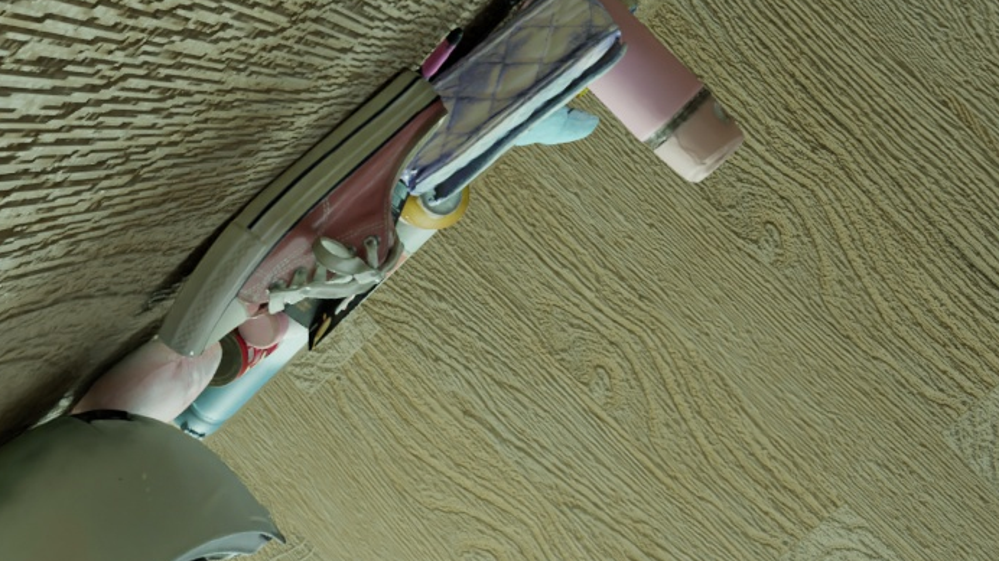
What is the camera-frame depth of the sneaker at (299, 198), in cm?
84.0
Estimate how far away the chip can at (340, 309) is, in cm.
145.8
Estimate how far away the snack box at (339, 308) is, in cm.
110.6
